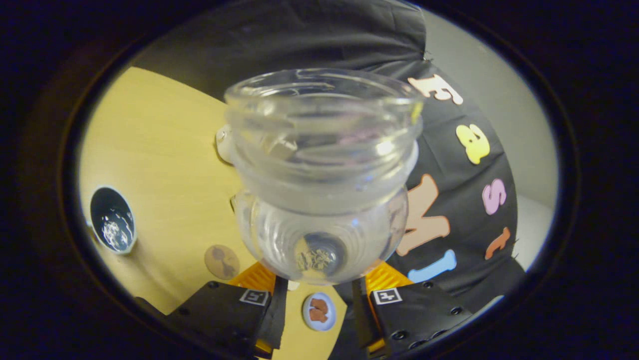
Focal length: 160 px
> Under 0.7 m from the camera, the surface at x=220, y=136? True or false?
true
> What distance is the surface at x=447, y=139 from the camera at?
That's 0.635 m.
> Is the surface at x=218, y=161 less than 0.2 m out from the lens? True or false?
false
